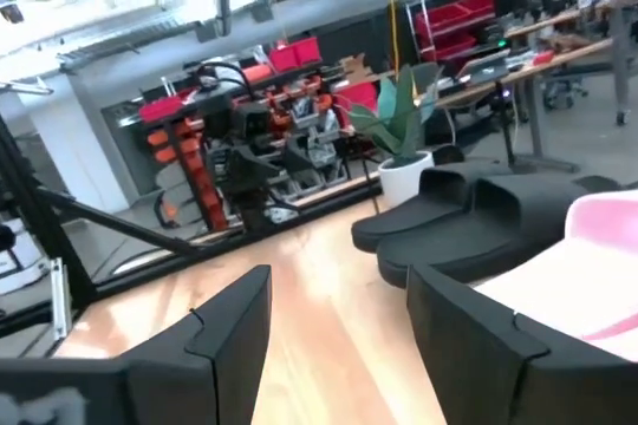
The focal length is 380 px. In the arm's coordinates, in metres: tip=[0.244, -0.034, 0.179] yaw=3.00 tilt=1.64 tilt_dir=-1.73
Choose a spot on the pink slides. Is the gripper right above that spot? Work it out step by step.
Pink slides: at (619, 260)
Going straight down, the gripper lands: below the picture
Error right in the picture: about 0.182 m
Error up in the picture: about 0.143 m
Picture right, in the arm's axes = (cos(yaw), sin(yaw)) = (cos(3.00), sin(3.00)) = (-0.990, 0.141)
Picture up, in the arm's axes = (-sin(yaw), cos(yaw)) = (-0.141, -0.990)
Move = error right * picture right + error up * picture up = 0.182 * (-0.990, 0.141) + 0.143 * (-0.141, -0.990) = (-0.200, -0.116) m
New position = tip + move = (0.244, -0.034) + (-0.200, -0.116) = (0.044, -0.150) m
Length of the move = sqrt((-0.200)^2 + (-0.116)^2) = 0.231 m
Lined up (within 0.02 m)? 0.231 >= 0.02, so no
